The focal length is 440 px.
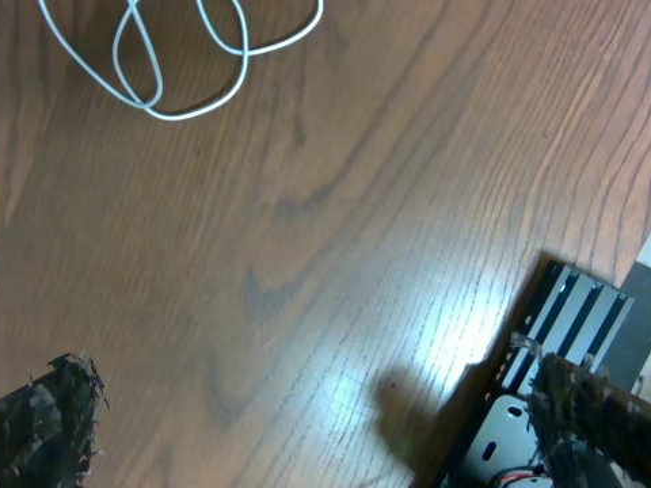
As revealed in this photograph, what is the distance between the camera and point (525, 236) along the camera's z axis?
34.5cm

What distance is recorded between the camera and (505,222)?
1.125 ft

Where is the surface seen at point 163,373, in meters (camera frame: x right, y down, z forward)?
(-0.129, 0.103, 0.342)

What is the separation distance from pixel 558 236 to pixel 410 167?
0.416ft

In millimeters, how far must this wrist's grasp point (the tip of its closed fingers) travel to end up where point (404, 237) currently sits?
257

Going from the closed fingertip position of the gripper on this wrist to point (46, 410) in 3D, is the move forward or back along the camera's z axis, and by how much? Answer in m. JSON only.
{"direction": "back", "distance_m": 0.017}

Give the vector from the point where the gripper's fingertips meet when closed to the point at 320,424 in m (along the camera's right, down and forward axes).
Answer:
(0.001, 0.111, 0.259)

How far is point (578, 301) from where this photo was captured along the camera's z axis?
0.34m

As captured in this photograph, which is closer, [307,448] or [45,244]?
[45,244]

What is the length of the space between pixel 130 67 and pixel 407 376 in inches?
12.44

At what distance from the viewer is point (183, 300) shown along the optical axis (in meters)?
0.34

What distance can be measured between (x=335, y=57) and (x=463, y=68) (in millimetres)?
94

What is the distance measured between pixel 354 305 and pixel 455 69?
191mm

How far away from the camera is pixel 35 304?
1.085ft

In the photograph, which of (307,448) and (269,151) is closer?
(269,151)

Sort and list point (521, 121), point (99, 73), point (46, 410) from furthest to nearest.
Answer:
point (521, 121) → point (99, 73) → point (46, 410)

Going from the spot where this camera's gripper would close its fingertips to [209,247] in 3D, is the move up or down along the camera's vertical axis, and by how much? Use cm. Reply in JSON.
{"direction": "up", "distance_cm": 3.2}

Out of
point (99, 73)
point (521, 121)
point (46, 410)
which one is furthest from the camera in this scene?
point (521, 121)

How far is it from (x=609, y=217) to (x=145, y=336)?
14.61 inches

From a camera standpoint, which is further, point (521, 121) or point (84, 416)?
point (521, 121)

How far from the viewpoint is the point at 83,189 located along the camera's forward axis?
1.059 feet

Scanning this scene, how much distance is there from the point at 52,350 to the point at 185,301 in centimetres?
11.4

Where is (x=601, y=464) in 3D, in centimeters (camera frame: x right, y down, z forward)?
(5.1, 4.1, 8.3)

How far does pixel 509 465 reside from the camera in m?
0.33

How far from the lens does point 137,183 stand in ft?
1.06

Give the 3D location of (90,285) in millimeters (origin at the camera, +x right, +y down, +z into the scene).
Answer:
(-183, 32, 331)

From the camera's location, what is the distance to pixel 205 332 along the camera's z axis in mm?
340
